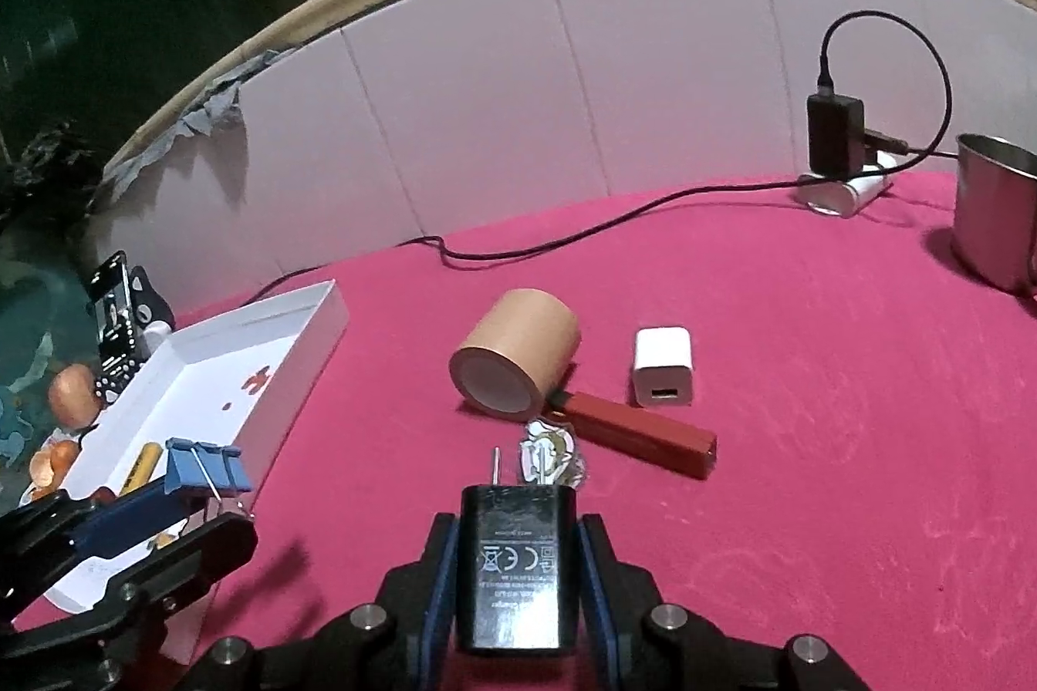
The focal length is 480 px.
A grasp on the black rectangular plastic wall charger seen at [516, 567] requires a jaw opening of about three centimetres.
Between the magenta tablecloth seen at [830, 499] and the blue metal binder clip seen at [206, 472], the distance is twenty-three centimetres.
